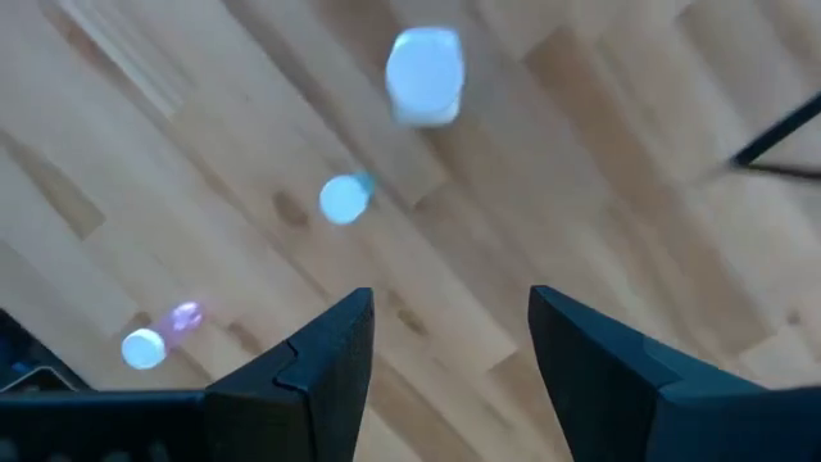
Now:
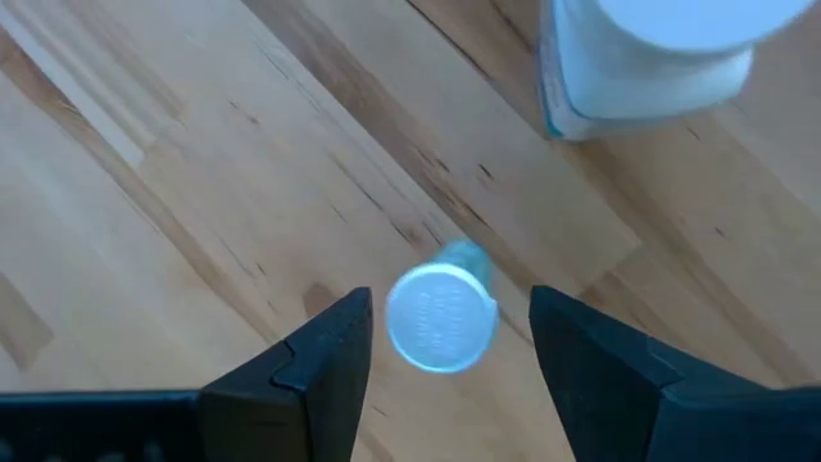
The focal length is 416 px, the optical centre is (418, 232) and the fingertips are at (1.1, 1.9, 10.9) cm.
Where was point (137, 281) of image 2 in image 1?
[169, 187]
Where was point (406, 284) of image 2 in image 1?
[329, 185]
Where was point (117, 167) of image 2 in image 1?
[154, 115]
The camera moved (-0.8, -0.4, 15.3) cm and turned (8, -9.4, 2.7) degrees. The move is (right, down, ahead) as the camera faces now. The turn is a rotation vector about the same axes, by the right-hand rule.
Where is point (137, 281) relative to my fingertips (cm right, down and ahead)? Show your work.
Match in image 1: (169, 187)
Lens distortion: small
With the camera's turn undone = (169, 187) rotated by (-8, 9.4, -2.7) degrees = (254, 256)
Parallax in x = 254 - 137 = 117 px
Pixels from centre = 254 - 418 = -164 px
Depth = (focal length * move right - pixels from centre * move ahead) / parallax = (416 * (-0.8) - (-164) * 15.3) / 117 = (-332.8 - (-2509.2)) / 117 = 2176.4 / 117 = 18.6 cm
Right of the camera = (x - centre x) * depth / focal length = (137 - 418) * 18.6 / 416 = -12.6 cm
Down from the camera = (y - centre y) * depth / focal length = (281 - 232) * 18.6 / 416 = 2.2 cm
From the fingertips = (right, down, depth) - fingertips = (-12.6, 2.2, 18.6) - (1.1, 1.9, 10.9) = (-13.7, 0.3, 7.7) cm
Would the fingertips close on that exact spot? no
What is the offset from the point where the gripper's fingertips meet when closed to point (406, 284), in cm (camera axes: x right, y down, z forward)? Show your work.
Match in image 1: (329, 185)
Lens distortion: small
With the camera's turn undone = (329, 185) rotated by (-8, 9.4, -2.7) degrees = (398, 246)
Parallax in y = 246 - 284 = -38 px
Pixels from centre = 246 - 232 = 14 px
Depth = (focal length * move down - pixels from centre * move ahead) / parallax = (416 * (-0.4) - 14 * 15.3) / (-38) = (-166.4 - 214.2) / (-38) = -380.6 / (-38) = 10.0 cm
Right of the camera = (x - centre x) * depth / focal length = (406 - 418) * 10.0 / 416 = -0.3 cm
Down from the camera = (y - centre y) * depth / focal length = (284 - 232) * 10.0 / 416 = 1.2 cm
From the fingertips = (right, down, depth) - fingertips = (-0.3, 1.2, 10.0) - (1.1, 1.9, 10.9) = (-1.4, -0.7, -0.9) cm
Would the fingertips close on that exact spot? yes
